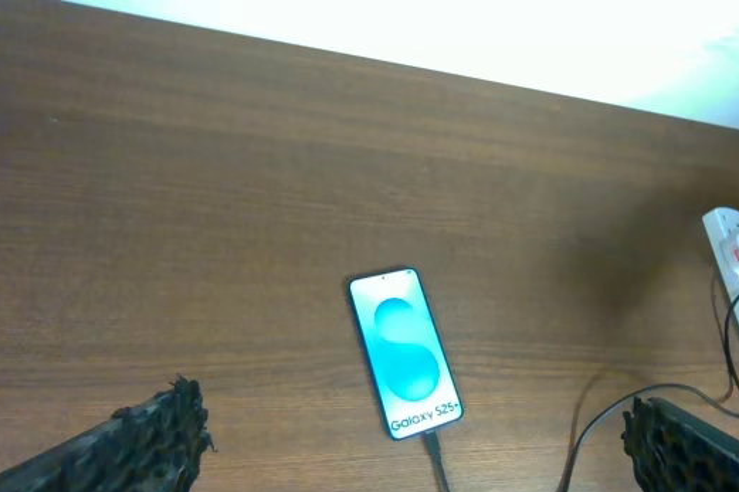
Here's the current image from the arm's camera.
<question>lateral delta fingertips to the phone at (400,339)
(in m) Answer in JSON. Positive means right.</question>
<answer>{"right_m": -0.024}</answer>
